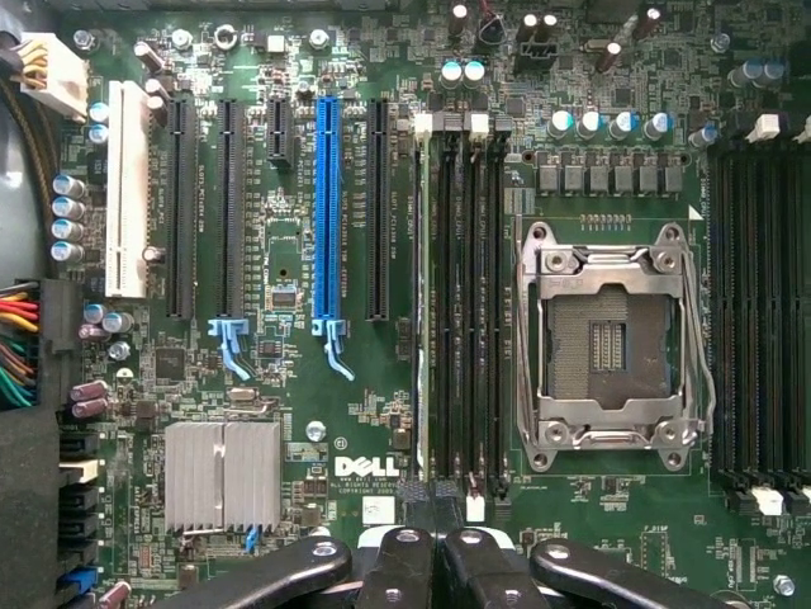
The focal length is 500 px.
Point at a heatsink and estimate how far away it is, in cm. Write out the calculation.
Location: (223, 466)
Opposite edges: (165, 475), (280, 475)
Apparent size = 280 - 165 = 115 px
Physical size: about 4.5 cm
Depth = focal length * physical size / apparent size = 500 * 4.5 / 115 = 19.6 cm
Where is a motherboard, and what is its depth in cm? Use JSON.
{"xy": [474, 250], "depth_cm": 20.9}
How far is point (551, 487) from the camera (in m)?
0.209
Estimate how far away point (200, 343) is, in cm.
21.0
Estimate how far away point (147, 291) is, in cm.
21.0
